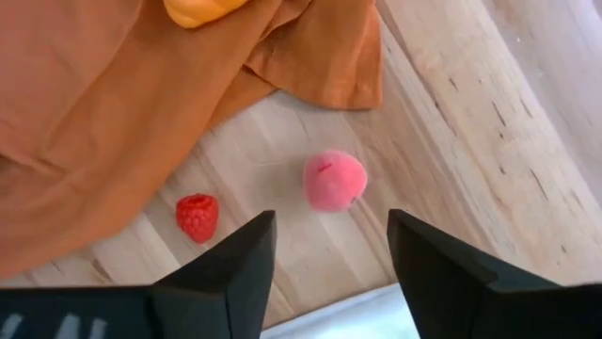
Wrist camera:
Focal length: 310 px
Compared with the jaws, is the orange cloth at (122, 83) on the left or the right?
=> Left
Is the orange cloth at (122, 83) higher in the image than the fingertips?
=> Yes
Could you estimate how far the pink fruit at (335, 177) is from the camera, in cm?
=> 14.4 centimetres
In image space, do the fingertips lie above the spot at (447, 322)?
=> Yes
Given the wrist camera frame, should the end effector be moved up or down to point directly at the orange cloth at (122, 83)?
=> Up
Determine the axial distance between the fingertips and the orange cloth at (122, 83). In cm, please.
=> 7.9 centimetres
